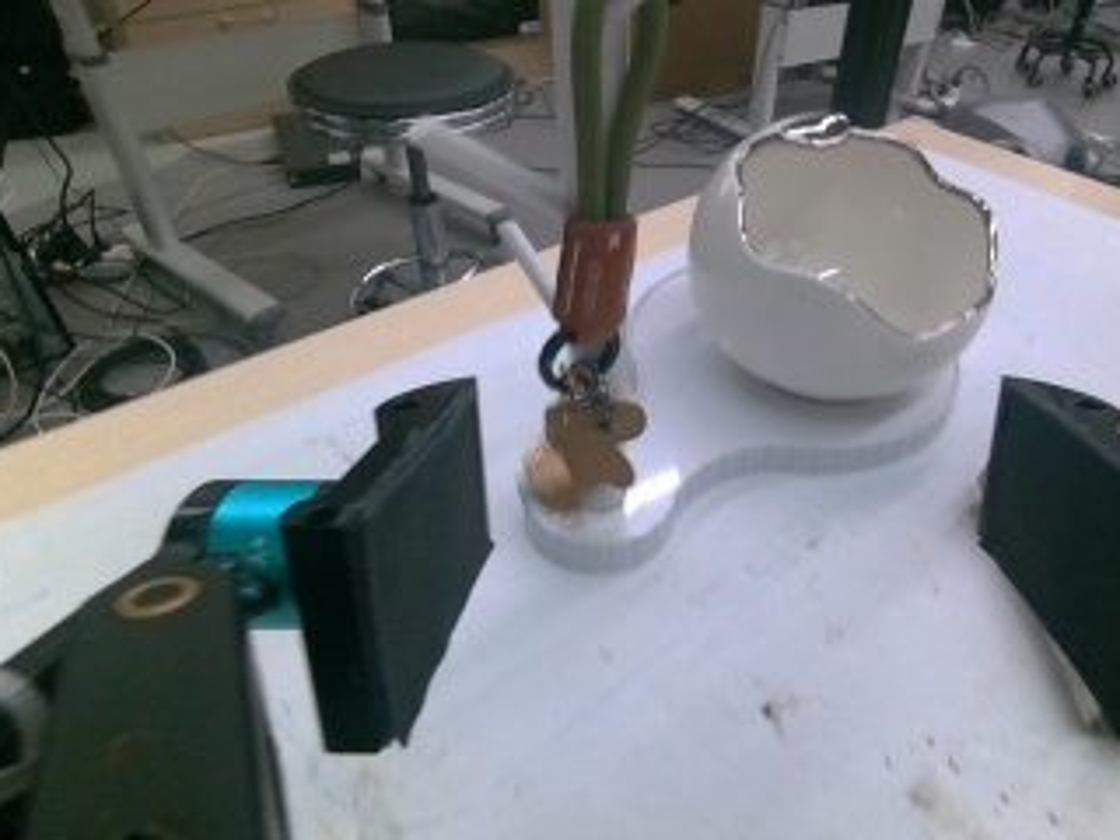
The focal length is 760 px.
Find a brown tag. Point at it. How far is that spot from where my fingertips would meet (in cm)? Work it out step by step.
Where the fingertips would meet: at (733, 470), depth ≈ 11.4 cm
Brown tag: at (600, 250), depth ≈ 22.7 cm
Forward = object depth − fingertip depth = 22.7 − 11.4 = 11.3 cm
Right of the fingertips ≈ -3.0 cm
Down from the fingertips ≈ -5.8 cm
Straight-line distance = √(forward² + right² + down²) = √(11.3² + (-3.0)² + (-5.8)²) = 13.1 cm
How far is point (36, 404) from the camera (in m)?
1.233
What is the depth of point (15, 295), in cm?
126.7
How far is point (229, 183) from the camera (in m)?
1.910
